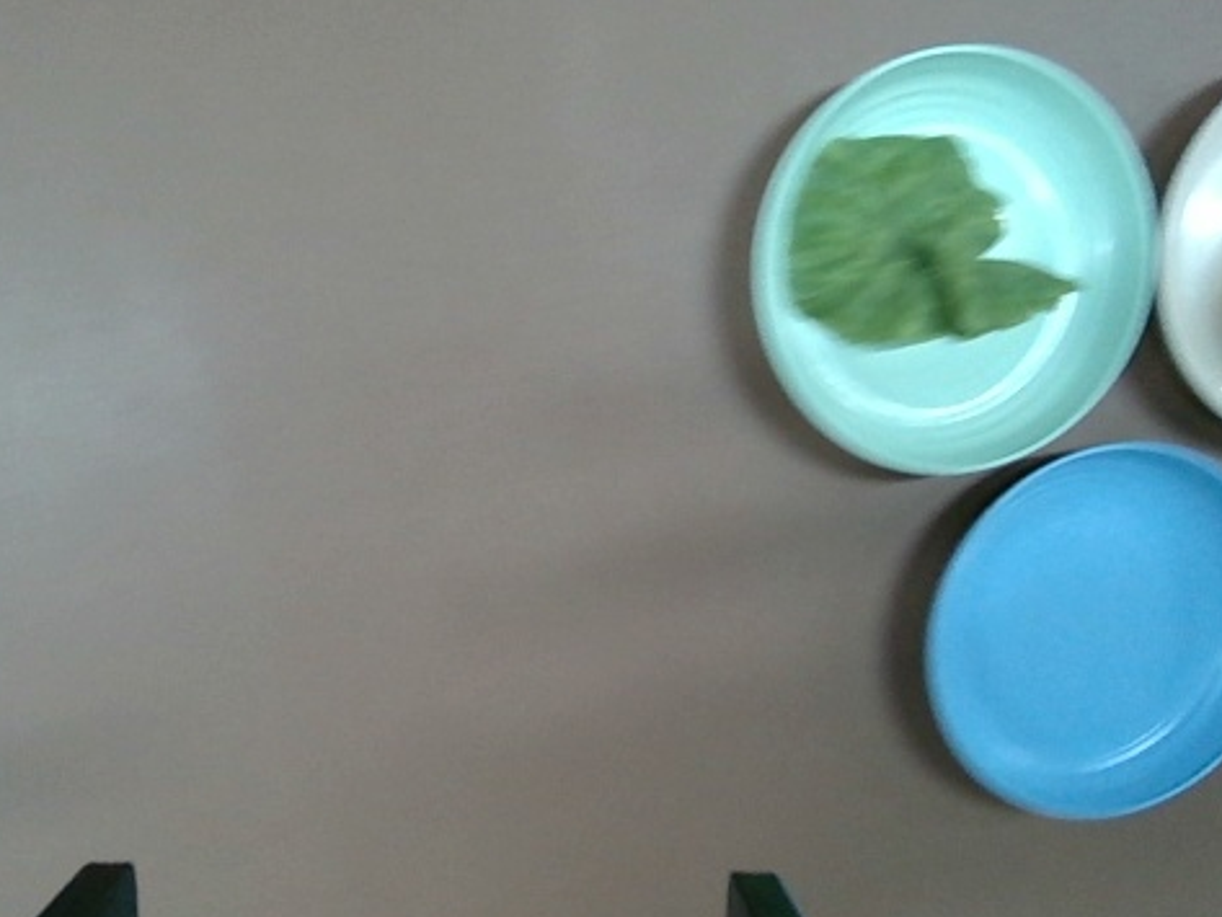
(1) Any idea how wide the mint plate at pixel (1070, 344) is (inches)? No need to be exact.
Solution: 8 in.
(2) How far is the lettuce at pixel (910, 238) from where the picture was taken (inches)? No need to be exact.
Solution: 19 in.
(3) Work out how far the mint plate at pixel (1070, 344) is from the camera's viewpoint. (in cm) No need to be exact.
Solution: 49 cm.
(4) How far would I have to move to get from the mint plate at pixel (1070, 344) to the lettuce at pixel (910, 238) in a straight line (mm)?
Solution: 100 mm.
